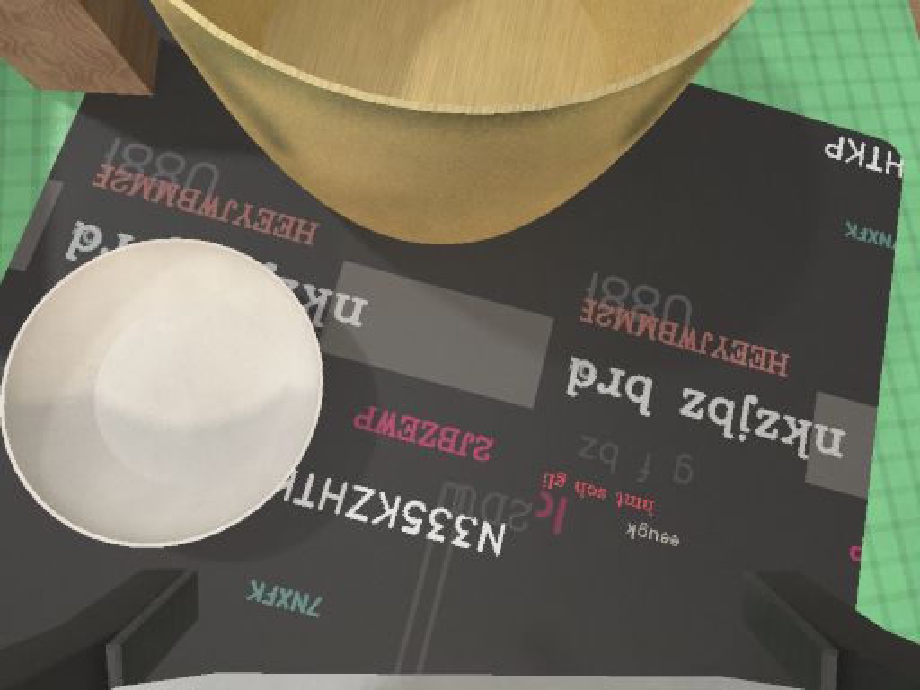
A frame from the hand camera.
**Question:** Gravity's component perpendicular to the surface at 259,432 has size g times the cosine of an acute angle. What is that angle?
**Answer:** 1 deg

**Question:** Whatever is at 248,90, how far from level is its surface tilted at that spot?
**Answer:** 89 deg

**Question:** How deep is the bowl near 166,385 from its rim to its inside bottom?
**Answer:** 0.9 inches

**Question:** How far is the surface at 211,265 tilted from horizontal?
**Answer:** 52 deg

